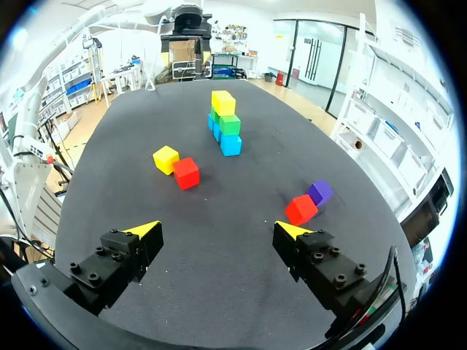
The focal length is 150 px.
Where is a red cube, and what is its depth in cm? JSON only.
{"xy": [185, 169], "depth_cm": 20.7}
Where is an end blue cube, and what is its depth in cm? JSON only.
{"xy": [230, 144], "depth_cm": 26.5}
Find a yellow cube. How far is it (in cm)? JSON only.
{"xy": [166, 156], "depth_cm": 22.2}
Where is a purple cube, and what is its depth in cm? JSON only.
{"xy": [319, 191], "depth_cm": 19.6}
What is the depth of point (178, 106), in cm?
42.5
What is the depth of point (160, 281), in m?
0.124
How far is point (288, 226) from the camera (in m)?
0.088
